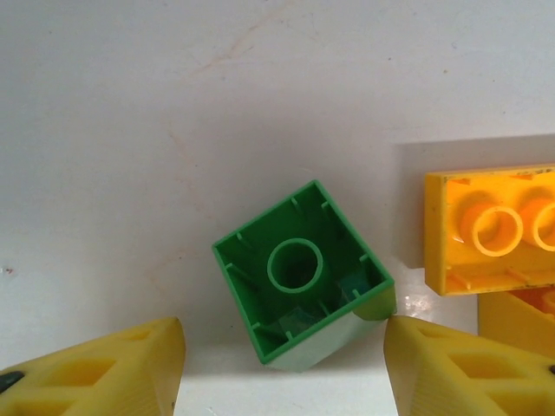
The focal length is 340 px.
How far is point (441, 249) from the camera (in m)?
0.087
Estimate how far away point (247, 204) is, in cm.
9.3
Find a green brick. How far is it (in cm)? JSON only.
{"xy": [310, 289], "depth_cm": 7.8}
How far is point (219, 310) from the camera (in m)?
0.097
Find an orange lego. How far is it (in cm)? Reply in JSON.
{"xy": [488, 218], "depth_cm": 8.9}
